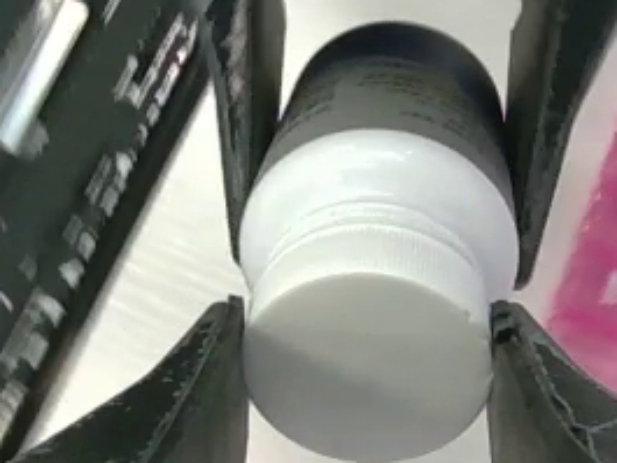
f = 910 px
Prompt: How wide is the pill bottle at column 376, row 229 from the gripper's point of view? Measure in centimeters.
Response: Somewhere near 4.7 cm.

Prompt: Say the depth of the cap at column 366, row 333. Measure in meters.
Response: Maybe 0.132 m.

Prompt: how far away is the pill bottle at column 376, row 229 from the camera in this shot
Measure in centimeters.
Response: Looks like 13.5 cm.

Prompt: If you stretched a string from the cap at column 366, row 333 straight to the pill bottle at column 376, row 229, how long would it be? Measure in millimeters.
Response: 15 mm

